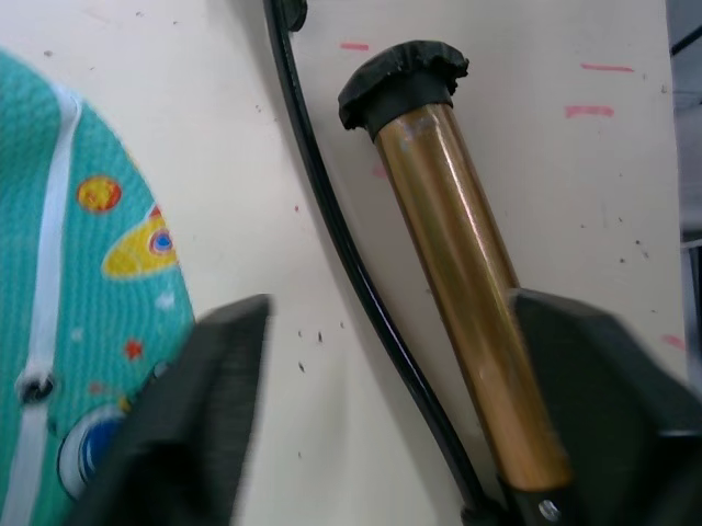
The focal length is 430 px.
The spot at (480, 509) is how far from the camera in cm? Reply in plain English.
I'd say 15.8 cm.

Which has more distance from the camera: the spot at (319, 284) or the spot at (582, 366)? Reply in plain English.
The spot at (319, 284), by depth.

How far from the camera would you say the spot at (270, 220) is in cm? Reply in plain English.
The spot at (270, 220) sits about 17.0 cm away.

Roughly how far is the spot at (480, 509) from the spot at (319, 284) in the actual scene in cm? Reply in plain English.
It comes to 10.4 cm.

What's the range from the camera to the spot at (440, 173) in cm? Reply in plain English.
Its depth is about 15.1 cm.

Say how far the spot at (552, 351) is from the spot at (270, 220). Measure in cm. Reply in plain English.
roughly 11.6 cm

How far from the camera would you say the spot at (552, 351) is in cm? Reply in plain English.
I'd estimate 8.6 cm.

